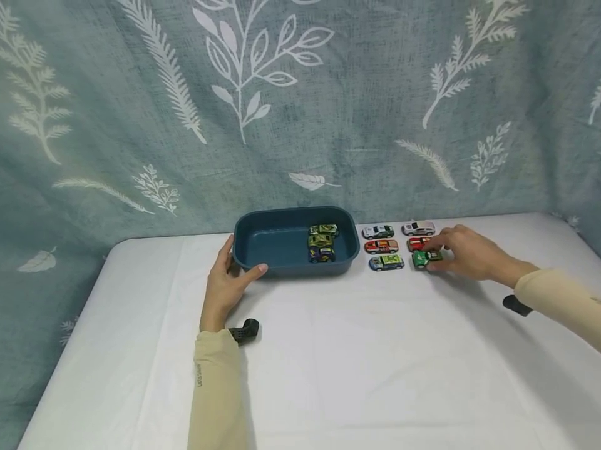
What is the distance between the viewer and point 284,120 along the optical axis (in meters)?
0.488

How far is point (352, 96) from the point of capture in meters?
0.465

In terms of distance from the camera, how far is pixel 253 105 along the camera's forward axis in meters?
0.451

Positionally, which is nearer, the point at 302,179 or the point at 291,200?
the point at 302,179

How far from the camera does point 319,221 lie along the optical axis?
685 mm

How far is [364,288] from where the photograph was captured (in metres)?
0.600

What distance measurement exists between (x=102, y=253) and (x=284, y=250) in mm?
423

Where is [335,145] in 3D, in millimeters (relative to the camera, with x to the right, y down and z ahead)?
(60, -154, 541)

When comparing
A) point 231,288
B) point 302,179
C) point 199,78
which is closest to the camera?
point 199,78

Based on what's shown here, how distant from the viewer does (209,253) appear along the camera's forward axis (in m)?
0.673

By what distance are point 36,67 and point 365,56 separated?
439 millimetres

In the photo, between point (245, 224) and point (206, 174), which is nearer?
point (206, 174)

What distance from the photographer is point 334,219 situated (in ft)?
2.248

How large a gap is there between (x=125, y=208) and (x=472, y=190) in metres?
0.711

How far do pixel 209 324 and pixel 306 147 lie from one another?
14.41 inches

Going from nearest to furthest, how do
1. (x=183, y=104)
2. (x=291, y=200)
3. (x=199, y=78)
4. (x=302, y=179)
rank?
1. (x=199, y=78)
2. (x=183, y=104)
3. (x=302, y=179)
4. (x=291, y=200)

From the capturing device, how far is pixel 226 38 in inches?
15.04

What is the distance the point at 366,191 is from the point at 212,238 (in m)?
0.358

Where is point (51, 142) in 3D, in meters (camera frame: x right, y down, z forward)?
(-0.417, -0.154, 0.487)

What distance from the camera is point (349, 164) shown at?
0.575 metres

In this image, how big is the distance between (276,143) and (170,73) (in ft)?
0.616

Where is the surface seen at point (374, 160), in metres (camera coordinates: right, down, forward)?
(0.133, -0.130, 0.571)

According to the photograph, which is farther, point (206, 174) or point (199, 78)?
point (206, 174)
